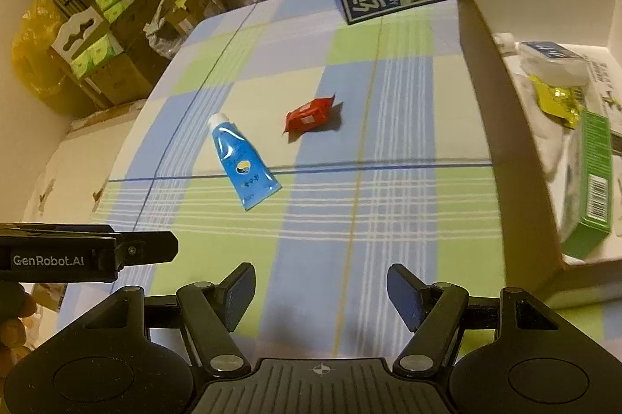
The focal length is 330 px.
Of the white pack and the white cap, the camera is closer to the white pack.
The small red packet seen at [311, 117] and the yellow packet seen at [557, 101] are 26.2 centimetres apart.
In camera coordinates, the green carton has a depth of 17.5 centimetres.
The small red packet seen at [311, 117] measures 3.0 centimetres across.
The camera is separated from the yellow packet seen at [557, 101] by 24.8 centimetres.
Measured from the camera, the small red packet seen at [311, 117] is 34.5 centimetres away.
